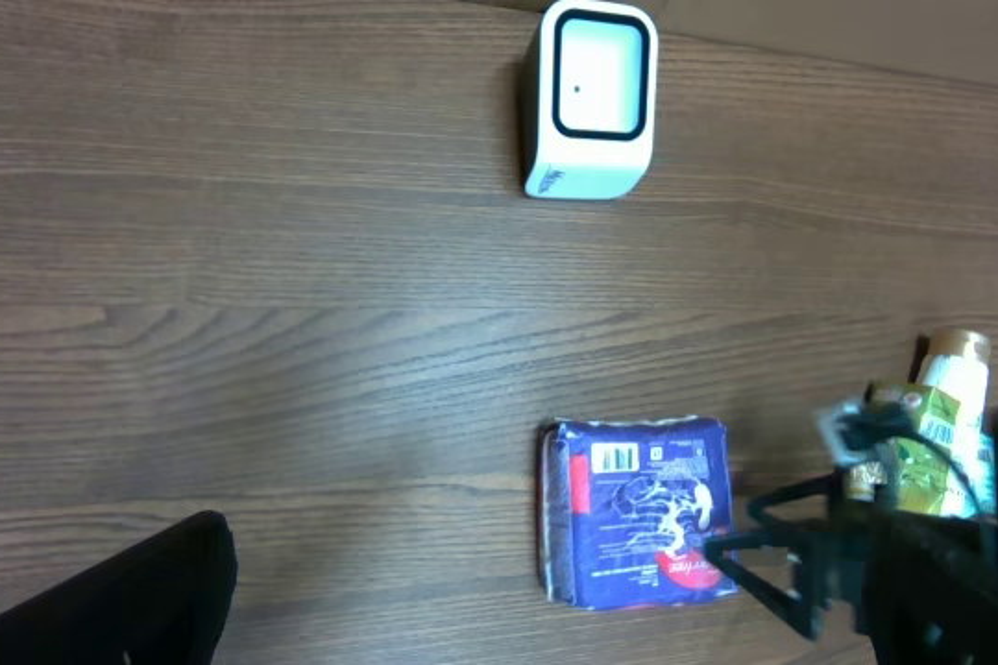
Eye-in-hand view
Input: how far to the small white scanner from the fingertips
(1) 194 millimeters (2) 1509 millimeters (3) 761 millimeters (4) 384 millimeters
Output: 4
